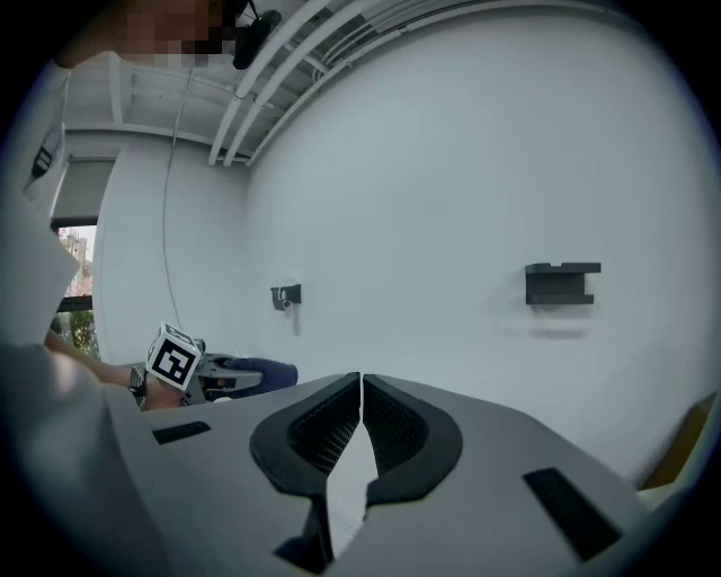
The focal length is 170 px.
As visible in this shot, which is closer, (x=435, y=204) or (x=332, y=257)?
(x=435, y=204)

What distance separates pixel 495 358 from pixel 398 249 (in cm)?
44.8

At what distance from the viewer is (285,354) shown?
1.066 m

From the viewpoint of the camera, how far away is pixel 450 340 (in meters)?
0.468

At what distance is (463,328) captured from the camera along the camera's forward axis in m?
0.444

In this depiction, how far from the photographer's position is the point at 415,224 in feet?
1.689

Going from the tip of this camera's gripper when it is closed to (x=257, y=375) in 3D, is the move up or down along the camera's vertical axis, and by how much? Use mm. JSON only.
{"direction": "down", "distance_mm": 103}

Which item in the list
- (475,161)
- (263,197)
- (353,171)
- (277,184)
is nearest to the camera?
(475,161)

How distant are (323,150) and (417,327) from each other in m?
0.994

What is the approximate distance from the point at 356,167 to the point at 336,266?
0.447m

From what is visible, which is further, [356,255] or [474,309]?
[356,255]

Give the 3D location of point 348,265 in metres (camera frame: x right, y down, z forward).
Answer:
(-0.063, -0.107, 0.688)

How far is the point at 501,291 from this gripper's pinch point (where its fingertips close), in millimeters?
464

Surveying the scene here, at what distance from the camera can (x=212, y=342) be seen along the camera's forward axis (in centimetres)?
125.3

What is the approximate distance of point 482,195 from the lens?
15.19 inches

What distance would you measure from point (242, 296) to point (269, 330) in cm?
65.4

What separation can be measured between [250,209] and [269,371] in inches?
68.25

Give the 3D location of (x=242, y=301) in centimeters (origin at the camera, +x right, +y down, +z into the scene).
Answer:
(-124.4, 10.1, 152.5)

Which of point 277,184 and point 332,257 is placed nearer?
point 332,257

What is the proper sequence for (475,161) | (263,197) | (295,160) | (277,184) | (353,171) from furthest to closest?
(263,197) → (277,184) → (295,160) → (353,171) → (475,161)

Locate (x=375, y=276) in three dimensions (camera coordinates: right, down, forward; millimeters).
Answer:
(42, -54, 615)

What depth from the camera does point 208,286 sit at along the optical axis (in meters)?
1.259

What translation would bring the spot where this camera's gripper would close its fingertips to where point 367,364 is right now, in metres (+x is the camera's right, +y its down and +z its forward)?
(0.022, 0.243, 0.550)

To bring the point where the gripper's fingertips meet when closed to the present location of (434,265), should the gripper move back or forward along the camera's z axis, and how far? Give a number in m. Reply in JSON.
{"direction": "forward", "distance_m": 0.383}

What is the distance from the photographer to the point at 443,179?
0.446 metres

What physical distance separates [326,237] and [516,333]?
0.796 metres

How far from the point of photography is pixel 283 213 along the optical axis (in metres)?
0.997
